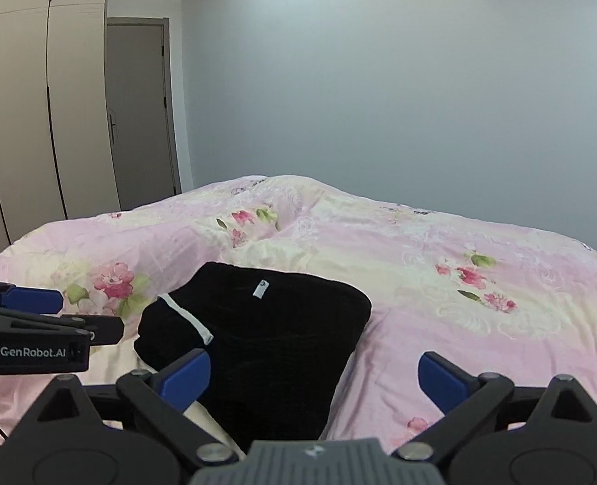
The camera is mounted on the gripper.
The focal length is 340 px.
depth of pixel column 168, row 420 (m): 0.07
depth order pixel column 333, row 415 vs pixel column 384, row 29 - farther: pixel column 384, row 29
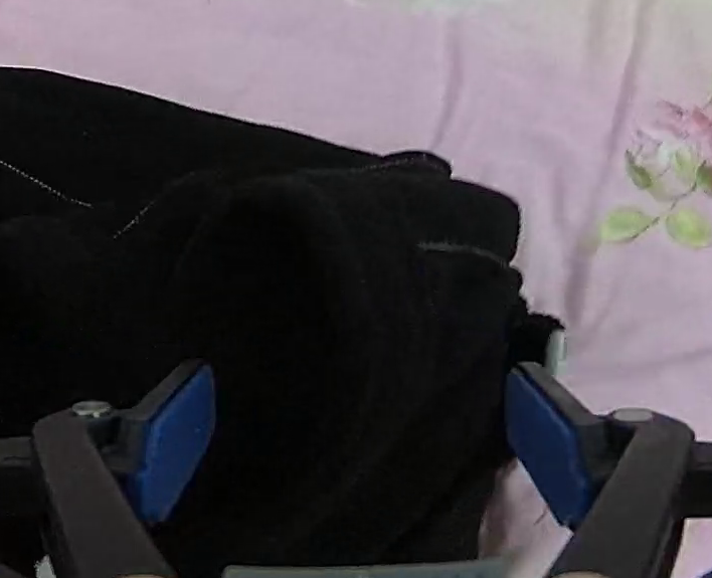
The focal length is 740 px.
depth of pixel column 224, row 77 (m): 0.41
depth order pixel column 7, row 161 vs pixel column 606, row 522 - farther: pixel column 7, row 161
